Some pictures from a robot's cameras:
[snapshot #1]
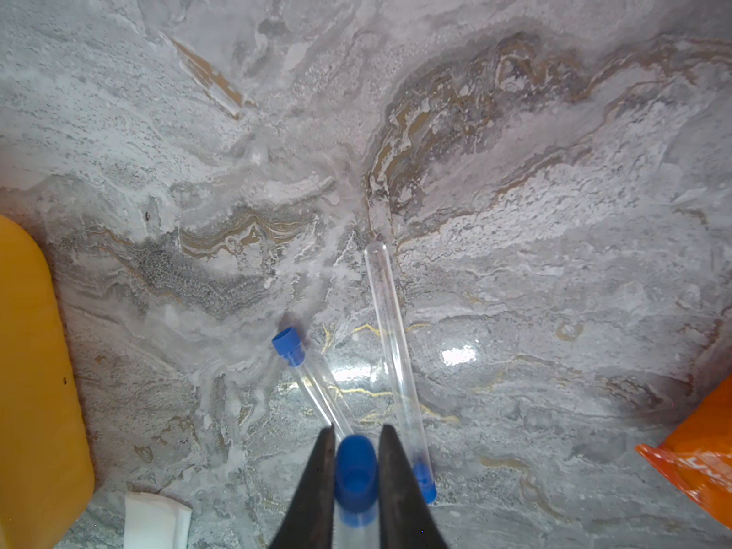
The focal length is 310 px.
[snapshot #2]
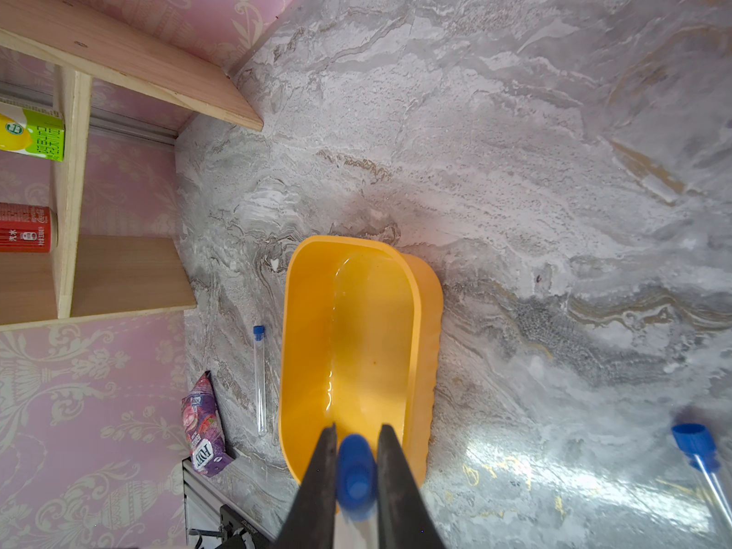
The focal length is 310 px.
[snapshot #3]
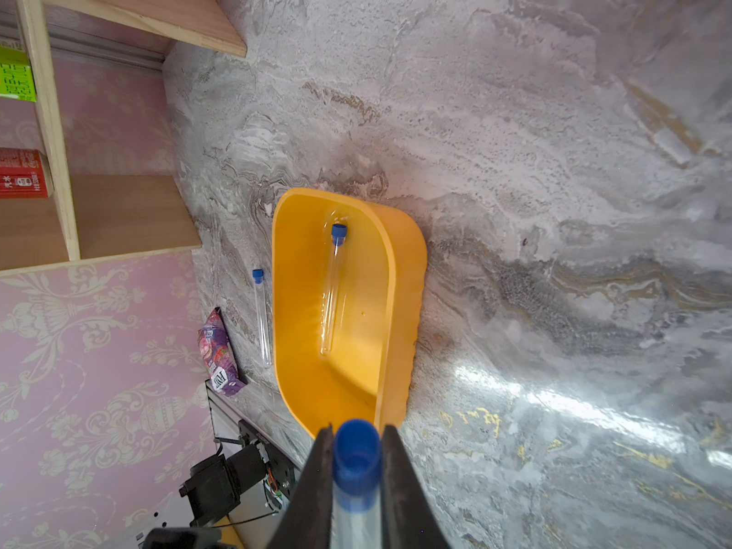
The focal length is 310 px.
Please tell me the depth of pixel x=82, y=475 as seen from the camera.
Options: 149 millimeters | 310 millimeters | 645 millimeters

645 millimeters

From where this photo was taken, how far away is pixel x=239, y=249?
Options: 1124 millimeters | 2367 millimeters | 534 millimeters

534 millimeters

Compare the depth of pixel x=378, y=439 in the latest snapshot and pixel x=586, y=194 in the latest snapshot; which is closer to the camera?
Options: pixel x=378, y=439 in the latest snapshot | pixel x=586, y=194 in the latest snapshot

pixel x=378, y=439 in the latest snapshot

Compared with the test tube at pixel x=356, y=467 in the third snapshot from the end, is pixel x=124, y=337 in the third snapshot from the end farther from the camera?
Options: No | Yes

Yes

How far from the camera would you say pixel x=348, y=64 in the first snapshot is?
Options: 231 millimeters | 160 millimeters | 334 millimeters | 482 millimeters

160 millimeters

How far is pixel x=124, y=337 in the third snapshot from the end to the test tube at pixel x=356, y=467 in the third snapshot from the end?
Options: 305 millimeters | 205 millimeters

205 millimeters

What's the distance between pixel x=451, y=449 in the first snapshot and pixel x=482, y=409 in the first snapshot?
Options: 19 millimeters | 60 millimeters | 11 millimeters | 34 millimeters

34 millimeters

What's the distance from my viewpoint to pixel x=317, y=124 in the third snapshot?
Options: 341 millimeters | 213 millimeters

341 millimeters

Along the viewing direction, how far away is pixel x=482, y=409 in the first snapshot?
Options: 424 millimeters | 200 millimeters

200 millimeters

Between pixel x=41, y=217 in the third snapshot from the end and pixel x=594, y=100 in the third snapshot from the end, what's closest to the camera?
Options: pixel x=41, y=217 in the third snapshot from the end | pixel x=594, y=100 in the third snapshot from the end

pixel x=594, y=100 in the third snapshot from the end

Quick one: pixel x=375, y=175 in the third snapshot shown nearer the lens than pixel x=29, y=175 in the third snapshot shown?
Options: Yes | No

Yes

